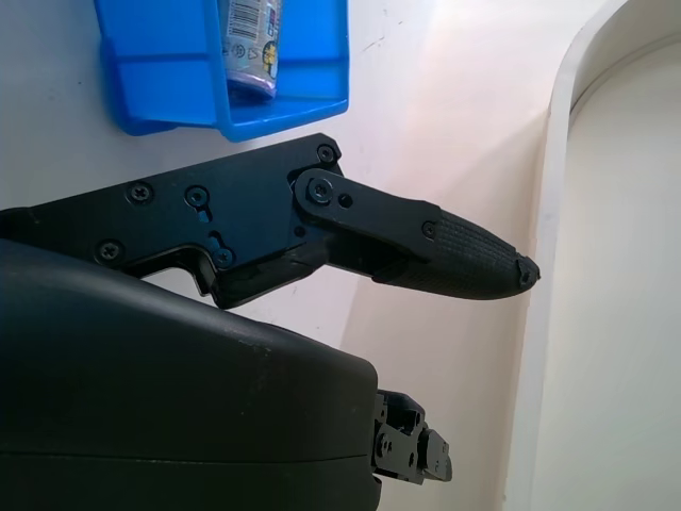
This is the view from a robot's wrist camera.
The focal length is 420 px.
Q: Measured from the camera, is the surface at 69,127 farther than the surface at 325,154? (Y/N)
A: Y
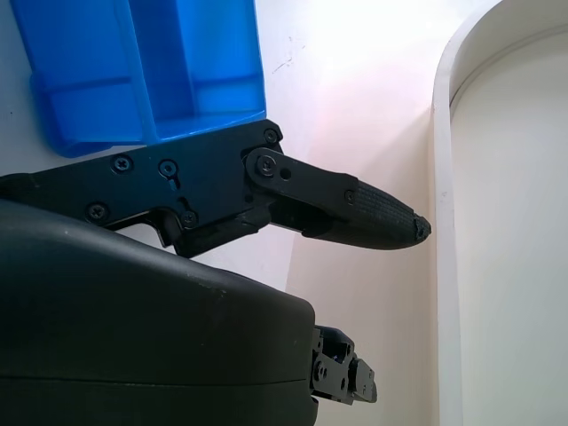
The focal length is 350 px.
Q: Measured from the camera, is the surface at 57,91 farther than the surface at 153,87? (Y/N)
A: N
